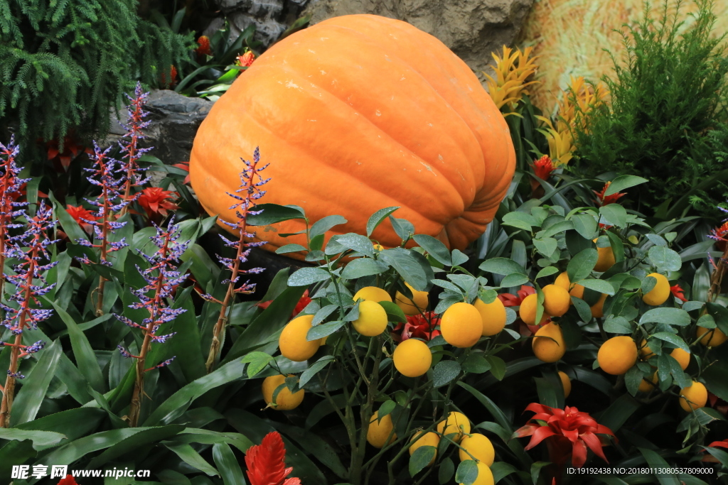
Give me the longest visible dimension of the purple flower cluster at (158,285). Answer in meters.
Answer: about 0.177 meters
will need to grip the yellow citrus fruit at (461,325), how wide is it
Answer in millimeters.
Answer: about 53 millimeters
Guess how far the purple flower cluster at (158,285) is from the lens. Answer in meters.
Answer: about 0.957 meters
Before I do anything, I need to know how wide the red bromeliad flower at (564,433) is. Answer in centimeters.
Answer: about 10.8 centimeters
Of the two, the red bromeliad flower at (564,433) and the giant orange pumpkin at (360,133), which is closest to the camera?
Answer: the red bromeliad flower
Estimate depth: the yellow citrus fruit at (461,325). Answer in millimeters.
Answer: about 941 millimeters
